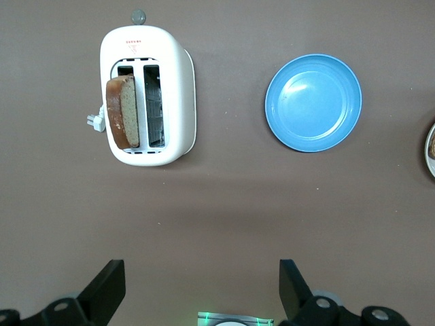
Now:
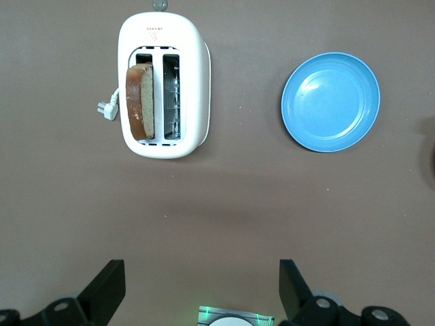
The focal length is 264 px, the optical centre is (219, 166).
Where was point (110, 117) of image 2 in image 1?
[99, 129]
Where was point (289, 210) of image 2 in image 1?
[281, 211]
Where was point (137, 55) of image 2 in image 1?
[119, 67]
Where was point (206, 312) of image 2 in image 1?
[206, 317]
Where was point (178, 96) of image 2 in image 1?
[161, 104]
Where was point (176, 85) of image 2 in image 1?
[160, 94]
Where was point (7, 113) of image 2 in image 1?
[0, 130]
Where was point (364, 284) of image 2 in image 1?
[361, 282]
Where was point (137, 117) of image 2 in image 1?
[119, 127]
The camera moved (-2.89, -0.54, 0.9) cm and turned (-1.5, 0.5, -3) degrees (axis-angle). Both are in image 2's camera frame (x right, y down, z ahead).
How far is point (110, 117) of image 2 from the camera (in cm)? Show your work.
In image 1: (99, 129)
Lens distortion: small
Without the rotation = (99, 129) rotated by (1.5, -0.5, 3) degrees = (98, 115)
Disparity in x = 98 − 110 = -12 px
Pixels from centre = 98 − 219 = -121 px
Depth = (focal length × move right − pixels from centre × move ahead) ÷ disparity = (264 × (-2.89) − (-121) × 0.9) ÷ (-12) = (-762.96 − (-108.9)) ÷ (-12) = -654.06 ÷ (-12) = 54.5 cm
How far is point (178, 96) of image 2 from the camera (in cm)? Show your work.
In image 1: (161, 104)
Lens distortion: small
Without the rotation = (161, 104) rotated by (1.5, -0.5, 3) degrees = (162, 93)
Disparity in x = 162 − 178 = -16 px
Pixels from centre = 162 − 219 = -57 px
Depth = (focal length × move right − pixels from centre × move ahead) ÷ disparity = (264 × (-2.89) − (-57) × 0.9) ÷ (-16) = (-762.96 − (-51.3)) ÷ (-16) = -711.66 ÷ (-16) = 44.5 cm
